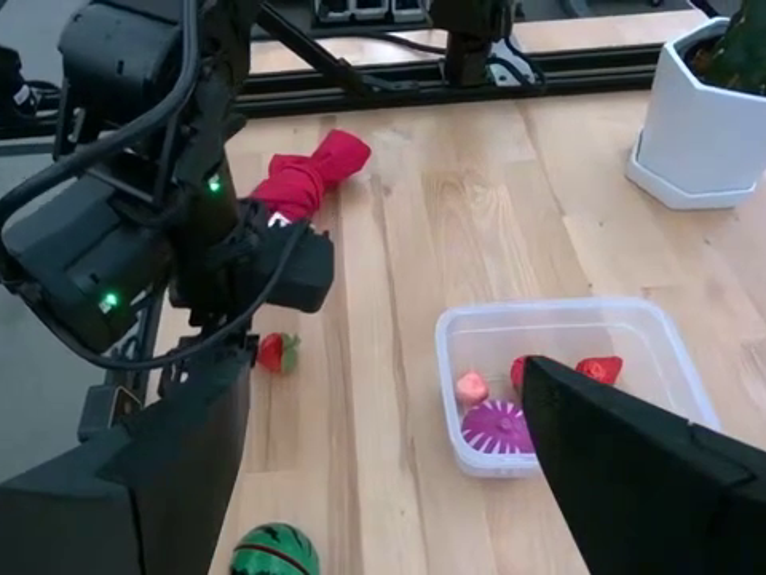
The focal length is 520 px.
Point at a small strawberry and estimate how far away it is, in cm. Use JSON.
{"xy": [276, 352], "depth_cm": 44.8}
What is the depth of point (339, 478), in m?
0.407
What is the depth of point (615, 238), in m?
0.529
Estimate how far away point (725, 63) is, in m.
0.463
